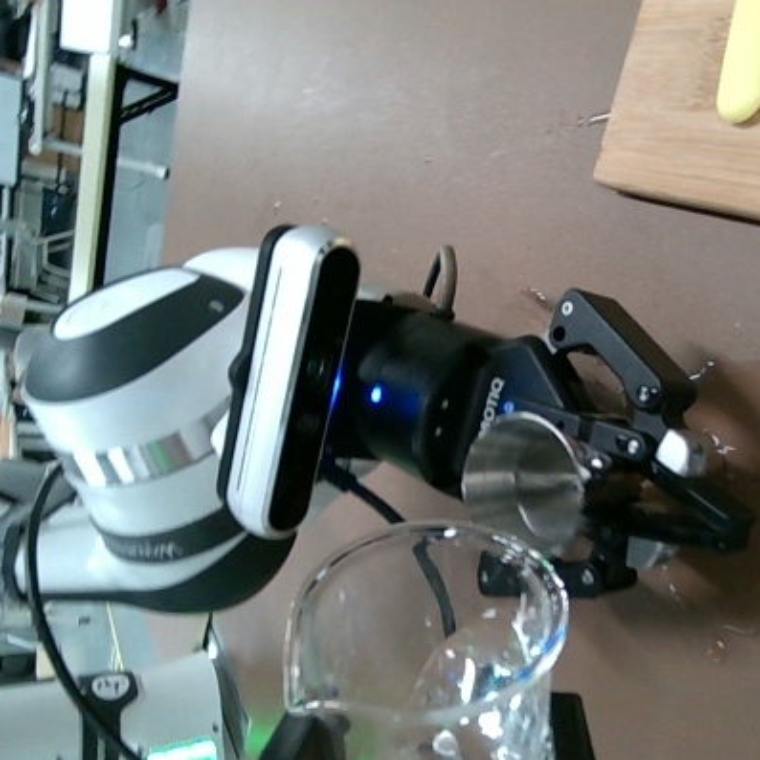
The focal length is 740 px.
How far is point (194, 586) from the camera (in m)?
0.308
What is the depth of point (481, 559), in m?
0.157
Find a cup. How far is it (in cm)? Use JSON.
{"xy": [420, 669], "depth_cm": 15.4}
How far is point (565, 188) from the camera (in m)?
0.402
